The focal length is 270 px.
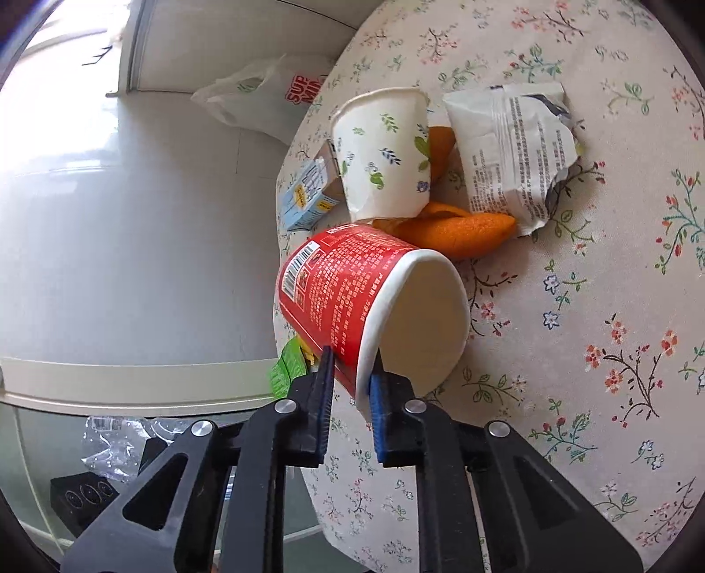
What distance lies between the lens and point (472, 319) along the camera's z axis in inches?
6.13

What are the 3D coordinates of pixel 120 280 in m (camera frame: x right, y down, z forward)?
(-0.487, -0.017, 0.415)

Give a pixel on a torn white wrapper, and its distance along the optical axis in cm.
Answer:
(511,149), 10.9 cm

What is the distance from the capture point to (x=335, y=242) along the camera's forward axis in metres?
0.137

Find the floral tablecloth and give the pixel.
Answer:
(594,308)

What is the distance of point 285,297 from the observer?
0.153 m

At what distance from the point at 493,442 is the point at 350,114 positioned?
18.6 centimetres

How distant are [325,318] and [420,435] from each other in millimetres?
67

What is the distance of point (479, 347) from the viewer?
0.494 feet

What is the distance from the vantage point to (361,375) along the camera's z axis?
0.325 feet

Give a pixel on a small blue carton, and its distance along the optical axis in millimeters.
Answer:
[308, 194], 277 millimeters

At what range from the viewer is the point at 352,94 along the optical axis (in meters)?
0.263

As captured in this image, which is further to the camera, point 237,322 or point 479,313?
point 237,322

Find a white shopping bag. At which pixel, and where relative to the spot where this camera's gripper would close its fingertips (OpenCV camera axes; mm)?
(264, 92), offset (-236, -555, 428)

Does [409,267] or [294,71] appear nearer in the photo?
[409,267]

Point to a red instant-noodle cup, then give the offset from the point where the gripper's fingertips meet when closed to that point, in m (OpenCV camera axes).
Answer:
(352,300), offset (-0.001, -0.032, -0.021)

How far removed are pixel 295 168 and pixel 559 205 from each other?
375mm

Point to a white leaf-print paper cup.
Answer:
(383, 154)

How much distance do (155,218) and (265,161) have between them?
35.9cm

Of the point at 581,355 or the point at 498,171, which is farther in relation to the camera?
the point at 498,171

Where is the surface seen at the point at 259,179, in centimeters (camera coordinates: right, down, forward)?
(-25.8, -30.0, 68.1)

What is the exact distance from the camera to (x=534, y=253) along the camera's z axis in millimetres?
122

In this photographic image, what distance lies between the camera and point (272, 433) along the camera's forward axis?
0.064 metres
